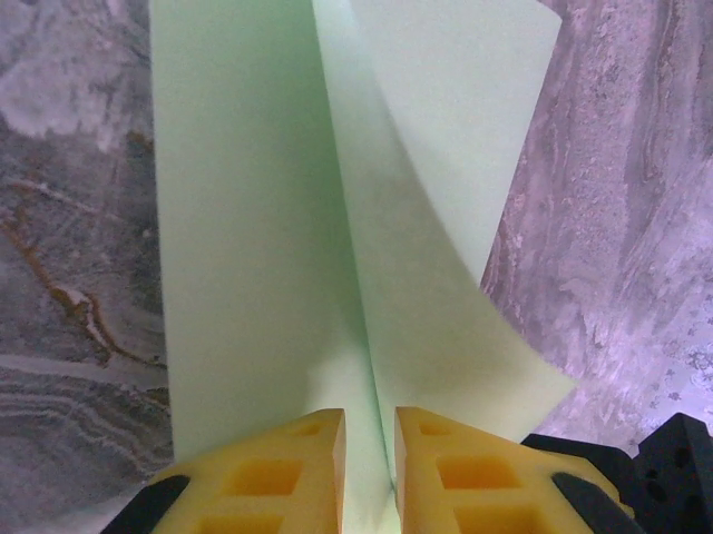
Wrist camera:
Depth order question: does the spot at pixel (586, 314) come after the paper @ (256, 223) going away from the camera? yes
